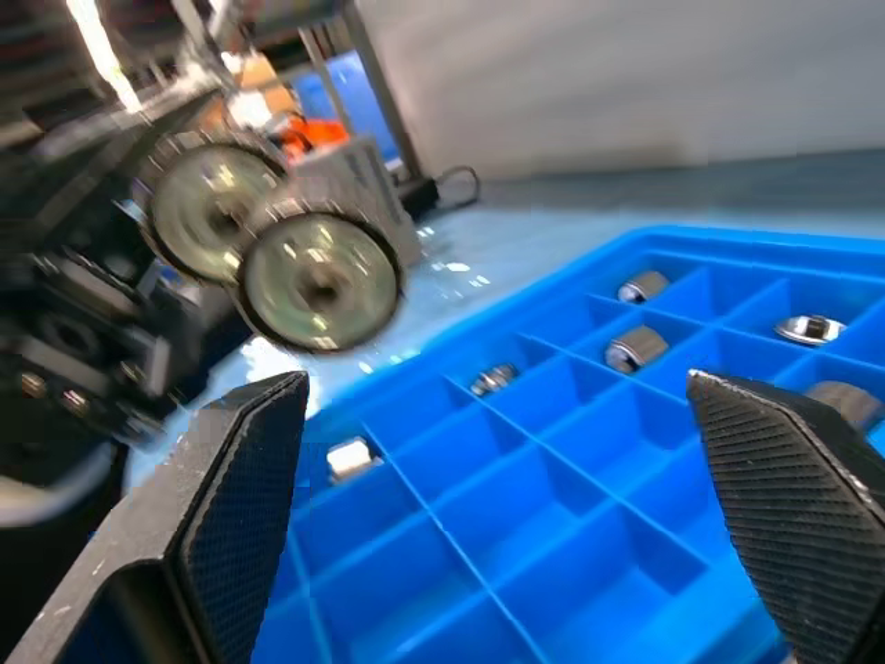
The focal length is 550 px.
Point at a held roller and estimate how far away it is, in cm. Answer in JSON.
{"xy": [318, 278], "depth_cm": 11.7}
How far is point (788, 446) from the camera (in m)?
0.07
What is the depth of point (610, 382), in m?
0.27
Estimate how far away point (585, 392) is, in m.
0.29
